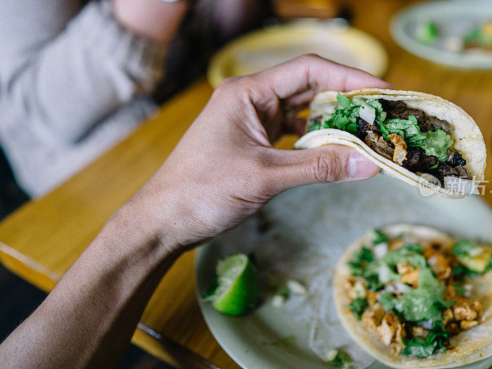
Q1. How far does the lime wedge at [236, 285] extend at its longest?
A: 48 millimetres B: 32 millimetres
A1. A: 48 millimetres

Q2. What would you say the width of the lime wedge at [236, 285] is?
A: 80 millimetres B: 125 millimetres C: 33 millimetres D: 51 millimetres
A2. C: 33 millimetres

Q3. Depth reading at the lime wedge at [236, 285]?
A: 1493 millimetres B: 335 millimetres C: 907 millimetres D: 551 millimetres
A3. B: 335 millimetres

